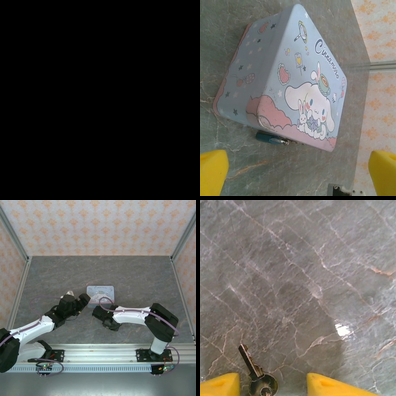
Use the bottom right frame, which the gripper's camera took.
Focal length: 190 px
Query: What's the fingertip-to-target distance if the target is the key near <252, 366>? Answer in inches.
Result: 0.5 in
